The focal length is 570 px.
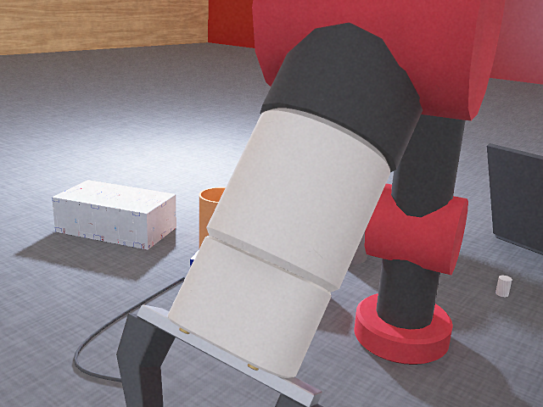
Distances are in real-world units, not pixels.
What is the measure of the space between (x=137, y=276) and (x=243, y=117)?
3.748 ft

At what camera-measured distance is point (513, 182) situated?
93.9 cm

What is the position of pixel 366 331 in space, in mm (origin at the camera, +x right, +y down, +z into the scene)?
(115, 155, 692)

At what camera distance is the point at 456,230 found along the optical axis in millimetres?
620

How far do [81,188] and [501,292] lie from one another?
709 mm

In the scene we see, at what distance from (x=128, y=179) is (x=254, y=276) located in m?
1.076

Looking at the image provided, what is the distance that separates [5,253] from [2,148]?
63.6 centimetres

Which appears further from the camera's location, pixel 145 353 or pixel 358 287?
pixel 358 287

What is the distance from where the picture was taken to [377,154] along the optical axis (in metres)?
0.243

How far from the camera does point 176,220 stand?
3.343 ft

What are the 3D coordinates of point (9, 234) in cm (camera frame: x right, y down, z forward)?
(-44.3, 5.2, 96.8)

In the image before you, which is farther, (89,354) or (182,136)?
(182,136)

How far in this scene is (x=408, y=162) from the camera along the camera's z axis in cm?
62.1

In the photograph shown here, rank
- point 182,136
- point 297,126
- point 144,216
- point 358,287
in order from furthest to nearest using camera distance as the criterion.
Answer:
point 182,136
point 144,216
point 358,287
point 297,126

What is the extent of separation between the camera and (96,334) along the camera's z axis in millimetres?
704

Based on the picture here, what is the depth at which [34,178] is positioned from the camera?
124.1 centimetres

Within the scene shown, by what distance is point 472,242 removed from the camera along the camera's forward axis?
1022 mm

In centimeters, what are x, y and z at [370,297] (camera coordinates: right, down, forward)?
(13.0, 12.4, 75.4)

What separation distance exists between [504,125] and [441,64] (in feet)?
6.298

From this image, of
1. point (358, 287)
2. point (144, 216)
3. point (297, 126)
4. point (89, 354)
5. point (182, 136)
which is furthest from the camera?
point (182, 136)

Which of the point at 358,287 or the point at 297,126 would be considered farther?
the point at 358,287

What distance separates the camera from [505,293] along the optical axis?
84.0cm

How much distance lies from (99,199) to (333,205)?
0.791m
